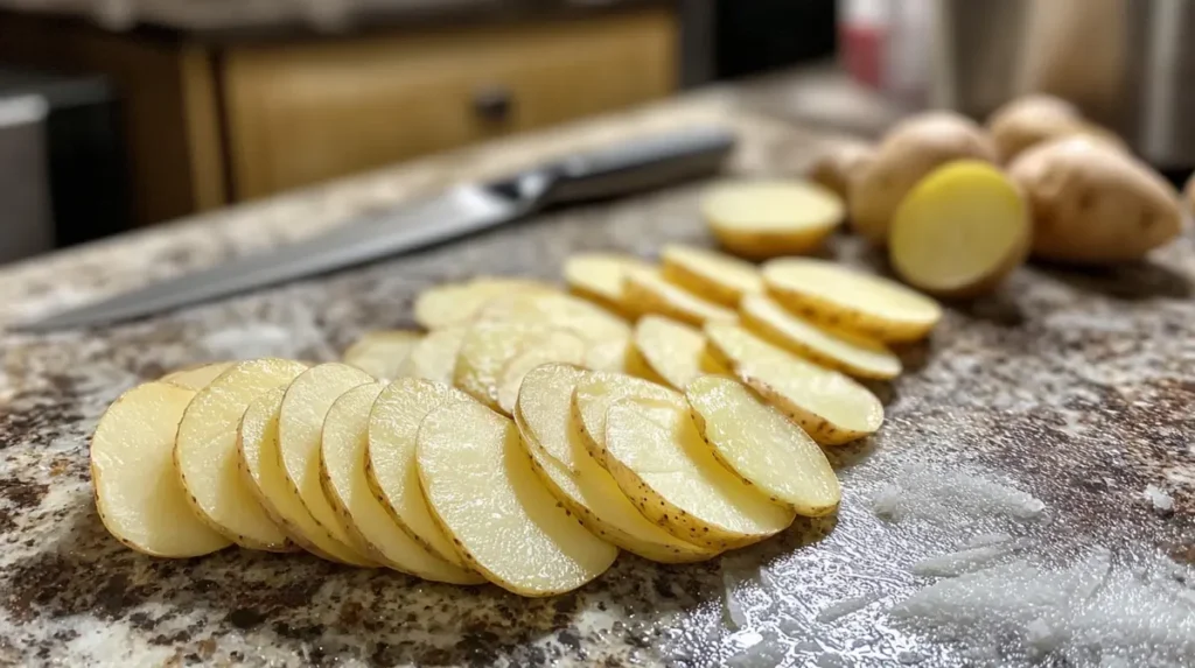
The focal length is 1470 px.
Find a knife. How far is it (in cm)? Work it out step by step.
Location: (426, 223)
Edge pixels: (26, 330), (731, 140)
Size in the image = sqrt((731 - 26)^2 + (330 - 140)^2) = 730 px
True size: about 31.6 cm
Depth = focal length * true size / size in the image = 1470 * 31.6 / 730 = 63.6 cm
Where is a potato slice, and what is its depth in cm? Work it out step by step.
Location: (591, 473)
Edge pixels: (524, 380), (664, 562)
Size in the image = sqrt((664 - 524)^2 + (562 - 380)^2) = 230 px
True size: about 6.1 cm
Depth = focal length * true size / size in the image = 1470 * 6.1 / 230 = 39.0 cm
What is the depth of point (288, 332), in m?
0.53
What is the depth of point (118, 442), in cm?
40.4
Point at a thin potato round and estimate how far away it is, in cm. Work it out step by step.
Location: (502, 506)
Edge pixels: (426, 417), (574, 586)
Size in the image = sqrt((574 - 426)^2 + (586 - 417)^2) = 225 px
True size: about 5.9 cm
Depth = focal length * true size / size in the image = 1470 * 5.9 / 225 = 38.5 cm
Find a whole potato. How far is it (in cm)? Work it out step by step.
Location: (1094, 202)
Edge pixels: (1008, 171), (1179, 230)
Size in the image = sqrt((1179 - 1008)^2 + (230 - 171)^2) = 181 px
True size: about 7.0 cm
Depth = focal length * true size / size in the image = 1470 * 7.0 / 181 = 56.9 cm
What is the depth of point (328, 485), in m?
0.38
